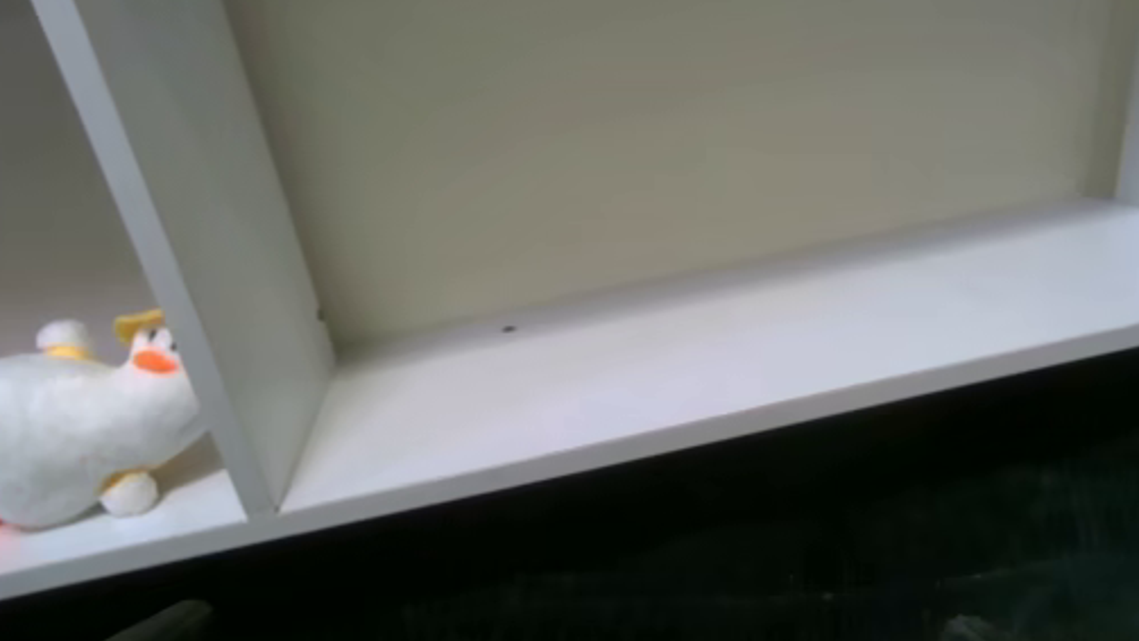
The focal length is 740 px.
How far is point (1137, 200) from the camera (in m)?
0.48
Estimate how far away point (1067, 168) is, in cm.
49.5
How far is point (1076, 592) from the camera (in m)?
0.31
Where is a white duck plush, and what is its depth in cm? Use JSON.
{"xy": [62, 422], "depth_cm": 30.9}
